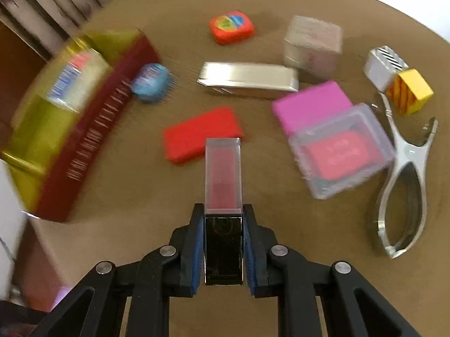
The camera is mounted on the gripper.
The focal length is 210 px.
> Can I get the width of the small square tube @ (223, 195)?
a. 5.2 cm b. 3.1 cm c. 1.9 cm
c.
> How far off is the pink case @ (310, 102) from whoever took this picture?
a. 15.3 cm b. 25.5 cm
a.
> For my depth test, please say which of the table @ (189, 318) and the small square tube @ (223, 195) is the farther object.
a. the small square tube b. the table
b.
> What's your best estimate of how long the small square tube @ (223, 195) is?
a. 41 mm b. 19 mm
a.
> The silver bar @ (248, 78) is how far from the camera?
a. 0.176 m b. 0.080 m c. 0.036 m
a.
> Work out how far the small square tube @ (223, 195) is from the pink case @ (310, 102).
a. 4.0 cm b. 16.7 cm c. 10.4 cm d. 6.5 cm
c.
